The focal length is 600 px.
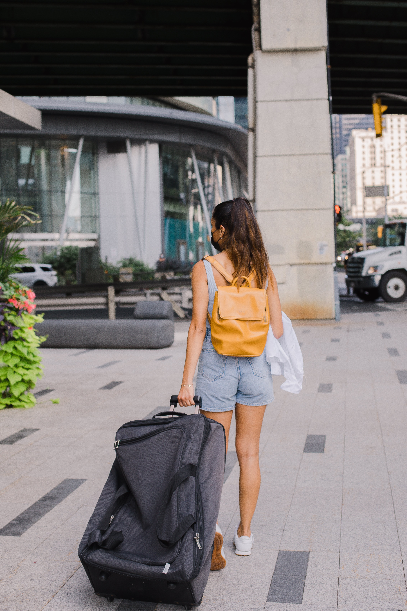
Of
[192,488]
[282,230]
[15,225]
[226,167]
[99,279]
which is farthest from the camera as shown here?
[226,167]

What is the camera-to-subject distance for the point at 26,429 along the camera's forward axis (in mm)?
5773

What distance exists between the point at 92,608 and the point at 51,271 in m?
32.9

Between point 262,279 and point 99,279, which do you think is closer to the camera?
point 262,279

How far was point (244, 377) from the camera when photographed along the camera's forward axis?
295 cm

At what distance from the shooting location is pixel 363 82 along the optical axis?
2205cm

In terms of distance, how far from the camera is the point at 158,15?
15977mm

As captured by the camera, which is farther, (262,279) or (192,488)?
(262,279)

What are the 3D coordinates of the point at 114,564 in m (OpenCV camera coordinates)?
(-0.36, 1.06, 2.47)

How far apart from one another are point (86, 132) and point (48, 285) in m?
14.2

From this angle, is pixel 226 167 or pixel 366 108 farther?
pixel 226 167

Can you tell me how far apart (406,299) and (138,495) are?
19.2 meters

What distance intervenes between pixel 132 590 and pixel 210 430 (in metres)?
0.73

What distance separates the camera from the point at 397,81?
21906 millimetres

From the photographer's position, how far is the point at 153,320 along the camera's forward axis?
36.8 feet

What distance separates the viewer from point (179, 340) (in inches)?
480

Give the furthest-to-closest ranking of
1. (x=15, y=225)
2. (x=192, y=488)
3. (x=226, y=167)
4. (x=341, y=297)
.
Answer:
1. (x=226, y=167)
2. (x=341, y=297)
3. (x=15, y=225)
4. (x=192, y=488)

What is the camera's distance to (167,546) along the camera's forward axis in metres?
2.44

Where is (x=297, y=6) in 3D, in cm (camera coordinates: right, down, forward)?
(214, -684, 1378)

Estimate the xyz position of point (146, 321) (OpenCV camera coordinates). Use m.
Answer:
(-1.06, 0.29, 11.20)

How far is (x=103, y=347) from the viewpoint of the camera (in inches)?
448

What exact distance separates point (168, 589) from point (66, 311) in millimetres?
20372

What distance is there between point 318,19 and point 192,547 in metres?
14.0
